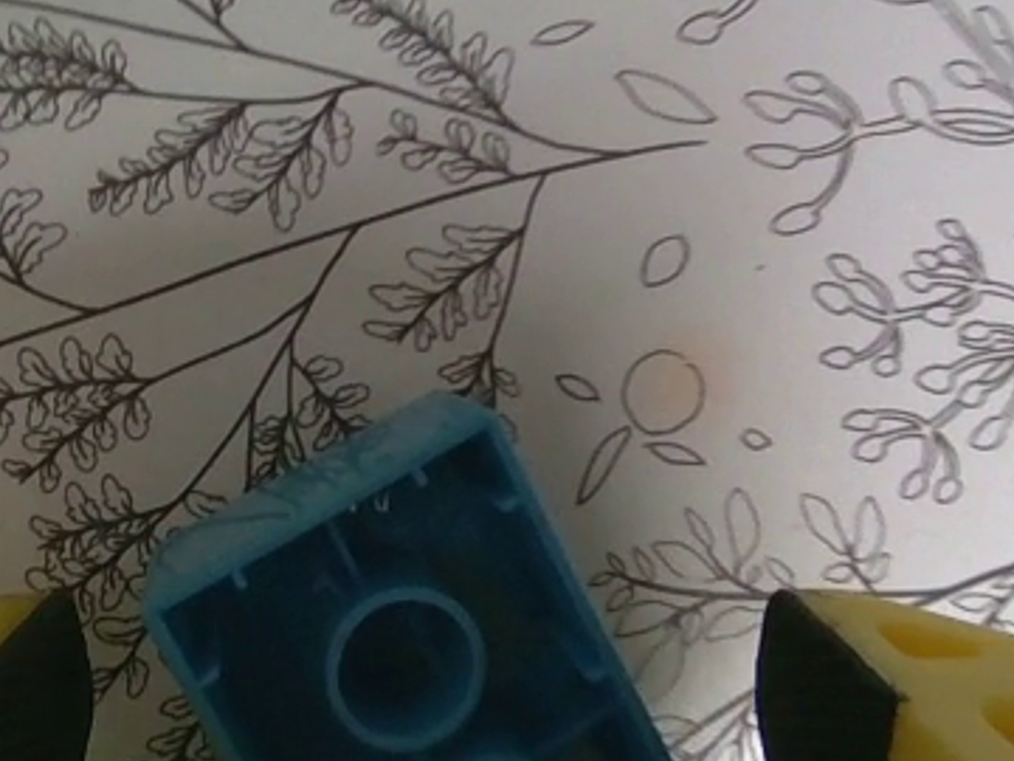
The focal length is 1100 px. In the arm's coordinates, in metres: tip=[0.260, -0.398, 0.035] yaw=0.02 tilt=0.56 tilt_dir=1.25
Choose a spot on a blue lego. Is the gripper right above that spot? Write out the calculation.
Blue lego: pixel (387, 649)
Spot straight below the gripper: (422, 643)
Gap right in the image ~ -0.003 m
Gap up in the image ~ -0.001 m
Image right, in the arm's axes = (cos(yaw), sin(yaw)) = (cos(0.02), sin(0.02)) = (1.000, 0.020)
Image up, in the arm's axes = (-sin(yaw), cos(yaw)) = (-0.020, 1.000)
Move = gap right * image right + gap up * image up = -0.003 * (1.000, 0.020) + (-0.001) * (-0.020, 1.000) = (-0.003, -0.001) m
New position = tip + move = (0.260, -0.398) + (-0.003, -0.001) = (0.257, -0.399) m
Distance to move = sqrt((-0.003)**2 + (-0.001)**2) = 0.003 m
Lined up (within 0.02 m)? 0.003 < 0.02, so yes
